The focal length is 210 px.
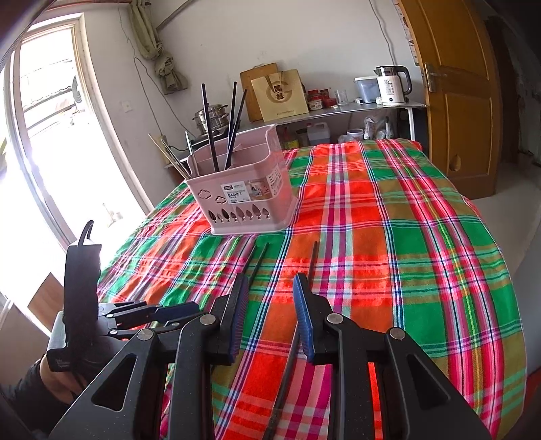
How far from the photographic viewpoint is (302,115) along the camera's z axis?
115.8 cm

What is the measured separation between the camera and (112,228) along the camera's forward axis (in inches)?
119.14

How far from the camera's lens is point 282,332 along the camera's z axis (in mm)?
183

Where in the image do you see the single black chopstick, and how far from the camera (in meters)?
(313, 256), 0.249 meters

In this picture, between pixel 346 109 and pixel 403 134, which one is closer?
pixel 346 109

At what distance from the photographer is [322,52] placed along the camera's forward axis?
1082 millimetres

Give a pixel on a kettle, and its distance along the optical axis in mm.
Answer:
(393, 84), 774 mm

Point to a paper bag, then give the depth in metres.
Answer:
(280, 94), 1.155 metres

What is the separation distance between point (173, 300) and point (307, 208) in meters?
0.25

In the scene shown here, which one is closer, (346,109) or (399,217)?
(399,217)

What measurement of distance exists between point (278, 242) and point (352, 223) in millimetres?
107

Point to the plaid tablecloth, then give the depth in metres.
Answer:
(422, 237), 0.206 metres

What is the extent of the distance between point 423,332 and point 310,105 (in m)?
1.46

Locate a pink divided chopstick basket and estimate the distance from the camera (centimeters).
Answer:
[243,200], 29.9 centimeters

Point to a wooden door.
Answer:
(457, 84)

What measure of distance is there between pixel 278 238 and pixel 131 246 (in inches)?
15.34

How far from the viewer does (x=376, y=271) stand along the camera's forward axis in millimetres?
200

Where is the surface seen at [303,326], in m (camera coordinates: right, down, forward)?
(0.015, 0.042, 0.081)

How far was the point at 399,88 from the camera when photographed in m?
0.78

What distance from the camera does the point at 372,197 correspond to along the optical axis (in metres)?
0.30

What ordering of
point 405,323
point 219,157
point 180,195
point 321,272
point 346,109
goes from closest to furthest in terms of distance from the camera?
point 405,323 → point 321,272 → point 219,157 → point 180,195 → point 346,109

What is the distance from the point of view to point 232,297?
0.311 ft

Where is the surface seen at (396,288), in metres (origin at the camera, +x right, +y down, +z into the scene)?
(0.128, 0.061, 0.174)
